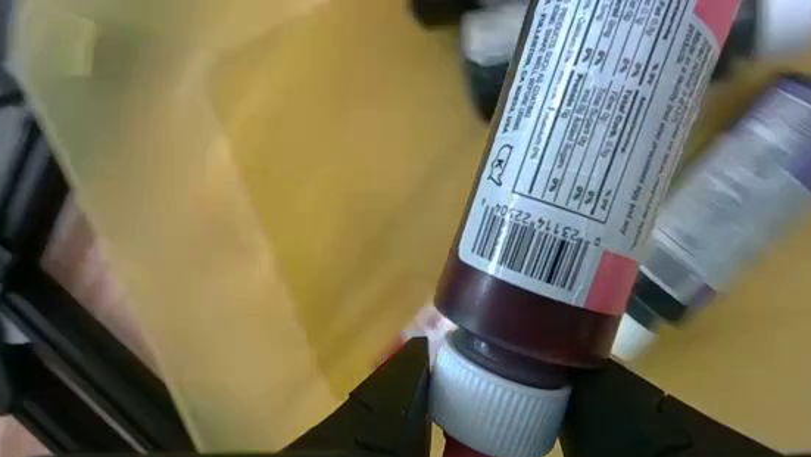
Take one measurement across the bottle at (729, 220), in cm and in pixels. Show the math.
True span ≈ 3.1 cm
Opposite edges: (684, 175), (761, 252)
Span in the image = √((761 − 684)² + (252 − 175)²) = 109 px
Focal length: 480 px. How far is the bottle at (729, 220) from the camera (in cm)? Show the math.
Distance = focal length × true span / span in the image = 480 × 3.1 / 109 = 13.7 cm
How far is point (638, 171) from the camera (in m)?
0.076
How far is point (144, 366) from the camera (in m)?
0.257
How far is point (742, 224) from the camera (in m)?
0.134
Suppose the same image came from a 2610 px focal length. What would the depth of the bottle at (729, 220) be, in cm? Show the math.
Distance = focal length × true span / span in the image = 2610 × 3.1 / 109 = 74.2 cm
